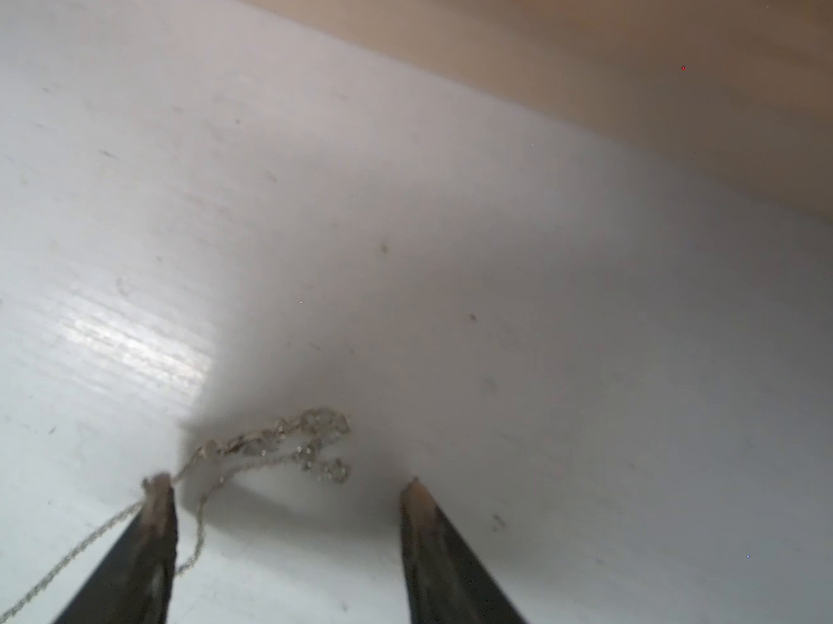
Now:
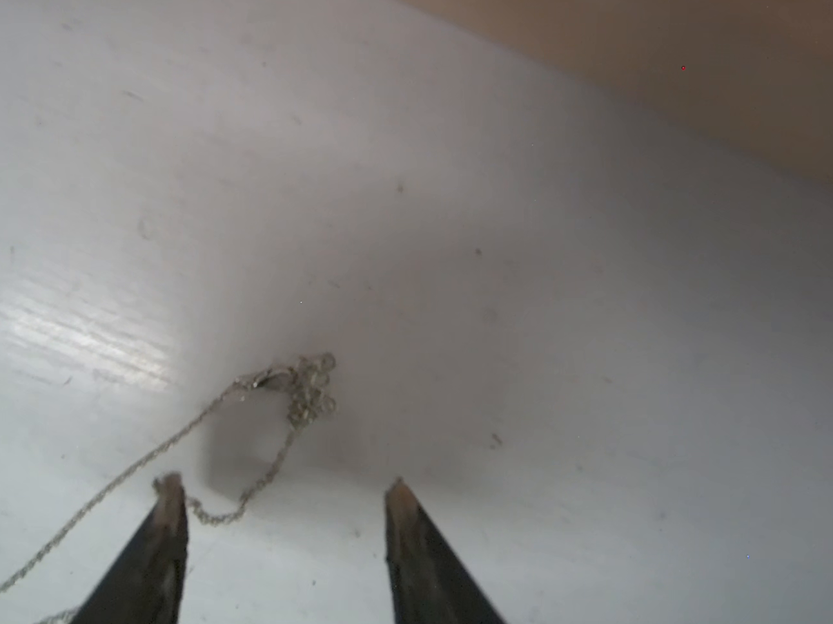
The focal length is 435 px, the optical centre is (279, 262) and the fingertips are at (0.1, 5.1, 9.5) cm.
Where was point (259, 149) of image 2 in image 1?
[234, 206]
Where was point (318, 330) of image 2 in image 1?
[300, 391]
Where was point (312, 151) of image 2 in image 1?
[289, 208]
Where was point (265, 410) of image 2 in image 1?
[254, 466]
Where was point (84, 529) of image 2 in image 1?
[72, 573]
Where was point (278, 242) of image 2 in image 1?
[256, 300]
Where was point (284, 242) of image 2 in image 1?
[262, 300]
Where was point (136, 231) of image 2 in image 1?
[114, 287]
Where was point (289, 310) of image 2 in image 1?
[270, 369]
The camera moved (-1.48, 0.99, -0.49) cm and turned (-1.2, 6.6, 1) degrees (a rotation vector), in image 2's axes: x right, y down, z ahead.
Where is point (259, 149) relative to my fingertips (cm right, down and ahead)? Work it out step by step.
Match in image 1: (234, 206)
Lens distortion: small
Corrected for the turn = (234, 206) rotated by (1.2, -6.6, -1) degrees = (181, 197)
Parallax in x = 181 − 259 = -78 px
Pixels from centre = 181 − 279 = -98 px
Depth = (focal length × move right − pixels from centre × move ahead) ÷ parallax = (435 × (-1.48) − (-98) × (-0.49)) ÷ (-78) = (-643.8 − 48.02) ÷ (-78) = -691.82 ÷ (-78) = 8.9 cm
Right of the camera = (x − centre x) × depth ÷ focal length = (259 − 279) × 8.9 ÷ 435 = -0.4 cm
Down from the camera = (y − centre y) × depth ÷ focal length = (149 − 262) × 8.9 ÷ 435 = -2.3 cm
Offset = (right, down, depth) − fingertips = (-0.4, -2.3, 8.9) − (0.1, 5.1, 9.5) = (-0.5, -7.4, -0.6) cm
Between the fingers? no
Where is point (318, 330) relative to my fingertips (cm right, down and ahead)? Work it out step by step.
Match in image 1: (300, 391)
Lens distortion: small
Corrected for the turn = (300, 391) rotated by (1.2, -6.6, -1) degrees = (252, 381)
Parallax in x = 252 − 318 = -66 px
Pixels from centre = 252 − 279 = -27 px
Depth = (focal length × move right − pixels from centre × move ahead) ÷ parallax = (435 × (-1.48) − (-27) × (-0.49)) ÷ (-66) = (-643.8 − 13.23) ÷ (-66) = -657.03 ÷ (-66) = 10.0 cm
Right of the camera ≈ 0.9 cm
Down from the camera ≈ 1.4 cm
Offset = (right, down, depth) − fingertips = (0.9, 1.4, 10.0) − (0.1, 5.1, 9.5) = (0.8, -3.7, 0.5) cm
Between the fingers? no
